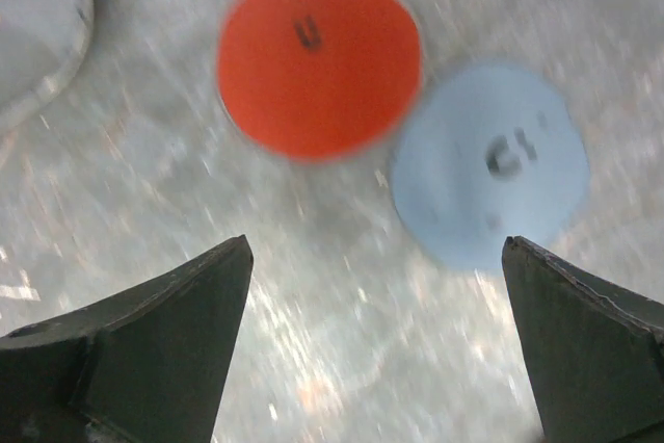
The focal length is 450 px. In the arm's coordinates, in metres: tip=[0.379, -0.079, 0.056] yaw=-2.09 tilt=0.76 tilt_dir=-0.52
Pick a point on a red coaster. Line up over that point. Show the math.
Red coaster: at (319, 78)
Going straight down, the gripper lands at: (377, 219)
Offset right in the image ≈ -0.024 m
Offset up in the image ≈ 0.060 m
Image right, in the arm's axes = (cos(yaw), sin(yaw)) = (cos(-2.09), sin(-2.09)) = (-0.496, -0.868)
Image up, in the arm's axes = (-sin(yaw), cos(yaw)) = (0.868, -0.496)
Move = offset right × image right + offset up × image up = -0.024 × (-0.496, -0.868) + 0.060 × (0.868, -0.496) = (0.064, -0.009) m
New position = tip + move = (0.379, -0.079) + (0.064, -0.009) = (0.443, -0.088) m
Distance to move = √(0.064² + (-0.009)²) = 0.065 m
Lined up to begin with (within 0.02 m)? 0.065 ≥ 0.02, so no
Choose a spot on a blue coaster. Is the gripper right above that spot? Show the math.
Blue coaster: at (490, 172)
Going straight down, the gripper lands at: (377, 219)
Offset right in the image ≈ 0.048 m
Offset up in the image ≈ 0.021 m
Image right, in the arm's axes = (cos(yaw), sin(yaw)) = (cos(-2.09), sin(-2.09)) = (-0.496, -0.868)
Image up, in the arm's axes = (-sin(yaw), cos(yaw)) = (0.868, -0.496)
Move = offset right × image right + offset up × image up = 0.048 × (-0.496, -0.868) + 0.021 × (0.868, -0.496) = (-0.006, -0.052) m
New position = tip + move = (0.379, -0.079) + (-0.006, -0.052) = (0.373, -0.131) m
Distance to move = √((-0.006)² + (-0.052)²) = 0.052 m
Lined up (within 0.02 m)? 0.052 ≥ 0.02, so no
